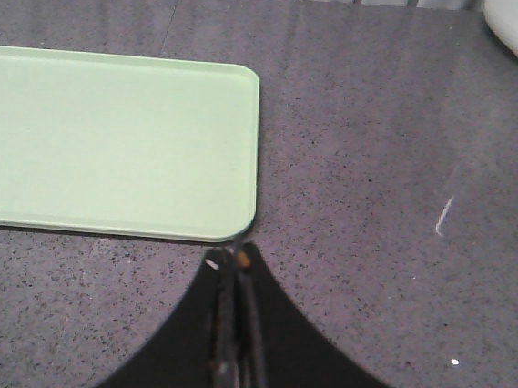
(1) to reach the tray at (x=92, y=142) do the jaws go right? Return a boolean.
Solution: False
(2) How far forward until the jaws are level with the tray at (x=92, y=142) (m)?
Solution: About 0.316 m, forward only.
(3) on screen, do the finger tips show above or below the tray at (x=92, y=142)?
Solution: In the image, the finger tips are below the tray at (x=92, y=142).
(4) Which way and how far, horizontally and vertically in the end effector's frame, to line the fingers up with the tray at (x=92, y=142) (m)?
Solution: Move 0.134 m to the left and 0.068 m down.
